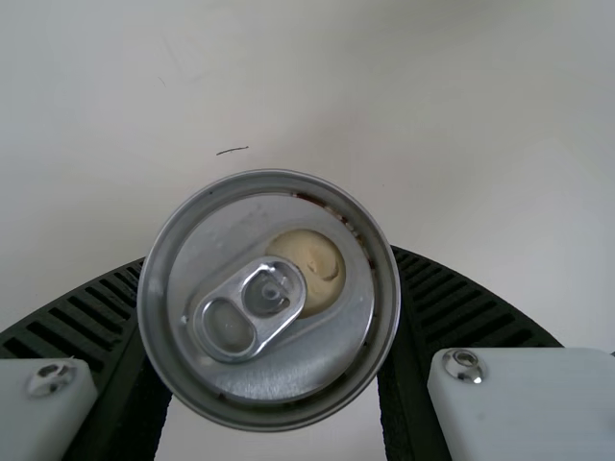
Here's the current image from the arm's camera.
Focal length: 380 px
How wide must the gripper open to fit around the can @ (265, 346)? [mm] Tell me briefly.

roughly 60 millimetres

What's the camera depth reading for the can @ (265, 346)? [mm] Tell me briefly.

That's 83 millimetres.

